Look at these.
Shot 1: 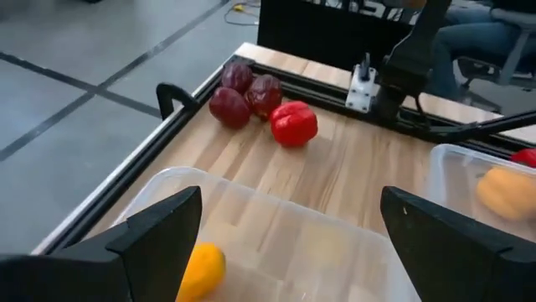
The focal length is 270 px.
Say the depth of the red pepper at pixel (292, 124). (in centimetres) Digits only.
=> 48.1
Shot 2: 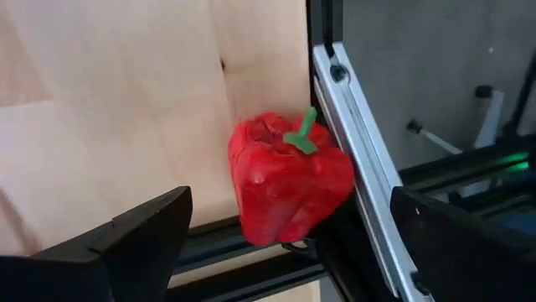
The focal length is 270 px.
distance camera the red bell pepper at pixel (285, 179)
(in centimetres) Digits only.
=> 14.2
